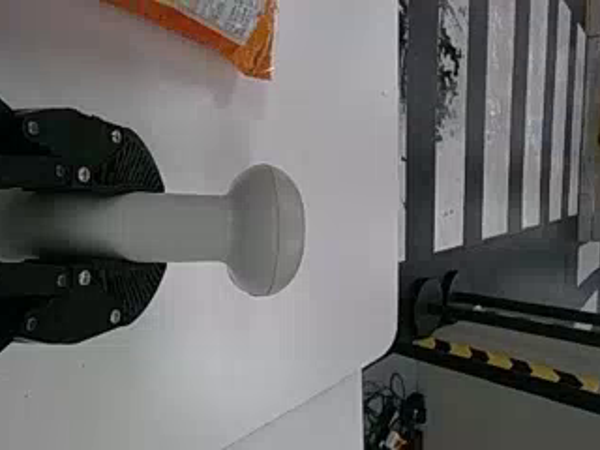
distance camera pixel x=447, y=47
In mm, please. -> 2262 mm
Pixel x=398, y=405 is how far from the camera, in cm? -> 204.4 cm
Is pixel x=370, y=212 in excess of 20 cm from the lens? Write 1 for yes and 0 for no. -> 1
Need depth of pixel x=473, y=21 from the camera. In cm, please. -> 251.1 cm
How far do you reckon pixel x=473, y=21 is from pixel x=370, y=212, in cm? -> 258.2 cm
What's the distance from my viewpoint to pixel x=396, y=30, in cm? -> 49.3 cm
